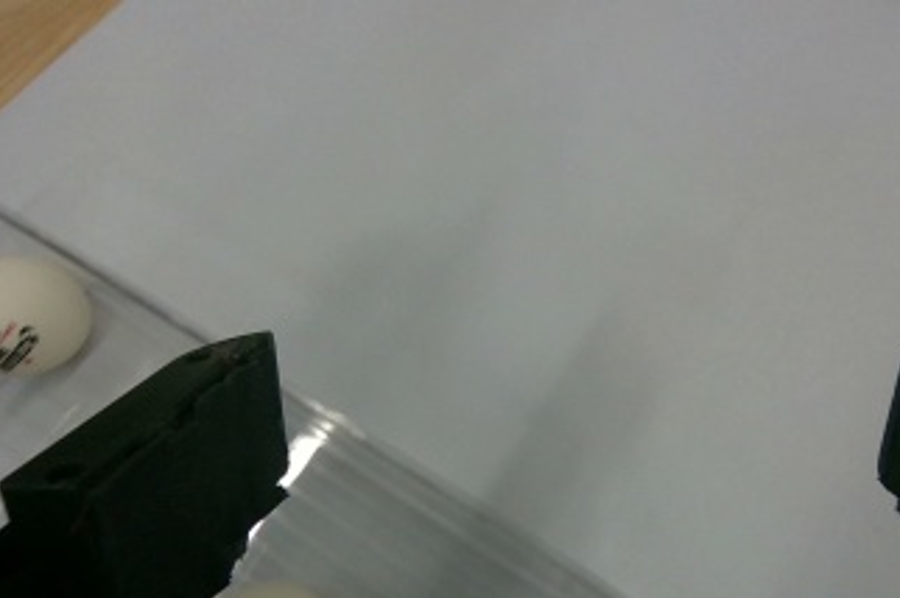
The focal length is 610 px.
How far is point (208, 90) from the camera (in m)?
0.268
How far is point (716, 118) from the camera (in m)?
0.271
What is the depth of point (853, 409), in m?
0.227
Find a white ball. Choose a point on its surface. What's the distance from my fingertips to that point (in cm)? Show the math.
Where the fingertips would meet: pixel (577, 376), depth ≈ 11.4 cm
White ball: pixel (12, 314), depth ≈ 19.0 cm
Ahead = object depth - fingertip depth = 19.0 - 11.4 = 7.6 cm
Right of the fingertips ≈ -17.2 cm
Down from the fingertips ≈ -1.4 cm
Total distance = √(ahead² + right² + down²) = √(7.6² + (-17.2)² + (-1.4)²) = 18.9 cm
